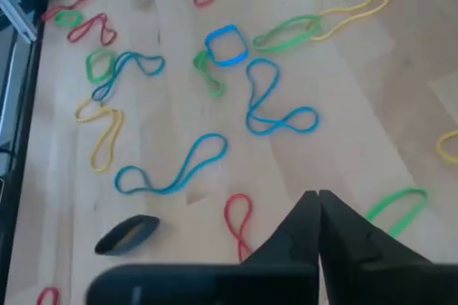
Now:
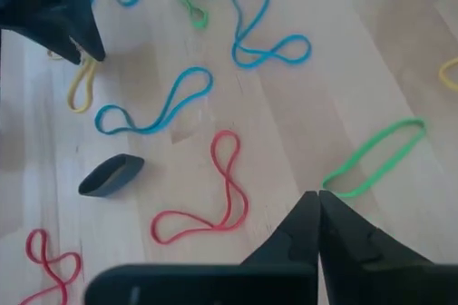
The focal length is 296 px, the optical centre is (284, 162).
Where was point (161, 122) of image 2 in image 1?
[177, 183]
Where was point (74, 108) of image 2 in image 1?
[95, 167]
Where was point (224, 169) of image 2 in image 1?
[236, 231]
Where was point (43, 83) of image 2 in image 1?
[68, 143]
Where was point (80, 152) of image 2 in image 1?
[98, 211]
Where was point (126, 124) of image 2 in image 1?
[144, 185]
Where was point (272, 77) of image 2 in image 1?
[283, 145]
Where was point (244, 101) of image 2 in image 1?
[256, 166]
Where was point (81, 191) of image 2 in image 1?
[97, 251]
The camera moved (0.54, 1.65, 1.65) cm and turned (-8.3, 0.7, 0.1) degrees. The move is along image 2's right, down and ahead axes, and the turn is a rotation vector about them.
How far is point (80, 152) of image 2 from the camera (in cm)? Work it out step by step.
Match in image 1: (98, 211)
Lens distortion: small
Without the rotation = (98, 211) rotated by (8.3, -0.7, -0.1) degrees = (96, 168)
Disparity in x = 96 - 80 = 16 px
Pixels from centre = 96 - 284 = -188 px
Depth = (focal length × move right - pixels from centre × move ahead) / disparity = (296 × 0.54 - (-188) × 1.65) / 16 = (159.84 - (-310.2)) / 16 = 470.04 / 16 = 29.4 cm
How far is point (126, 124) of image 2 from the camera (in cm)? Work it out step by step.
Match in image 1: (144, 185)
Lens distortion: small
Without the rotation = (144, 185) rotated by (8.3, -0.7, -0.1) degrees = (140, 142)
Disparity in y = 142 - 124 = 18 px
Pixels from centre = 142 - 162 = -20 px
Depth = (focal length × move down - pixels from centre × move ahead) / disparity = (296 × 1.65 - (-20) × 1.65) / 18 = (488.4 - (-33)) / 18 = 521.4 / 18 = 29.0 cm
